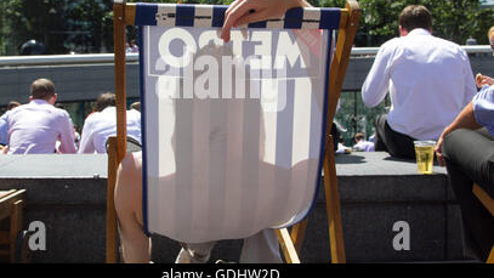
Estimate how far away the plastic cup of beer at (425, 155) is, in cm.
314.1
